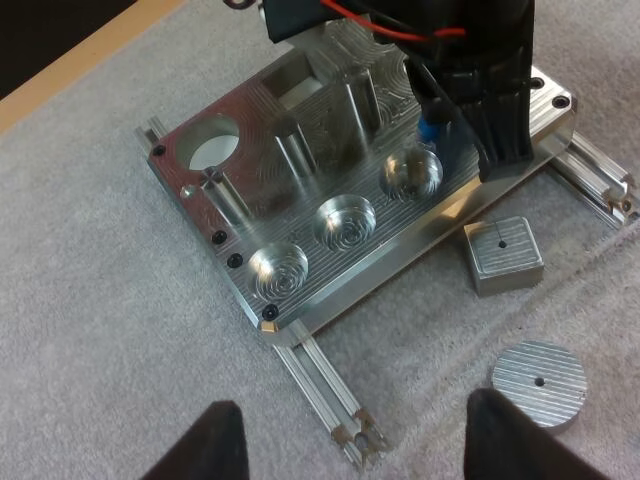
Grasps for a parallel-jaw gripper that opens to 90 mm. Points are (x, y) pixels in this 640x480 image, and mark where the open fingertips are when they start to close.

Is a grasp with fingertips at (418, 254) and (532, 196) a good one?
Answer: No

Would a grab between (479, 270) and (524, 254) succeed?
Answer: No

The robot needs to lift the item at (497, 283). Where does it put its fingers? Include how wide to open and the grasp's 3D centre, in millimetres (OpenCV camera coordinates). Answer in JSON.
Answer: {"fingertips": [[459, 275], [545, 249]], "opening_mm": 56, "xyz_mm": [111, 8, 397]}

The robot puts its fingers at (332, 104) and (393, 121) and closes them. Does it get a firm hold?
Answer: Yes

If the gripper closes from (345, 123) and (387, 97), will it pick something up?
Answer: Yes

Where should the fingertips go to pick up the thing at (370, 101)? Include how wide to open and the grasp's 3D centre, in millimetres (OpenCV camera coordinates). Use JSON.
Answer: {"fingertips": [[335, 118], [393, 100]], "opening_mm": 39, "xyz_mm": [21, -93, 400]}

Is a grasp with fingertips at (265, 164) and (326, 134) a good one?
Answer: Yes

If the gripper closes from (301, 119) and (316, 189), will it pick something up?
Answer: Yes

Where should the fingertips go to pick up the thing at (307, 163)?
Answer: [[272, 168], [325, 143]]

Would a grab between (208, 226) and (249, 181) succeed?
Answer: Yes

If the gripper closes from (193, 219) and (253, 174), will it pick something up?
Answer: Yes

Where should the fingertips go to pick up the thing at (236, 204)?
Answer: [[204, 220], [253, 186]]

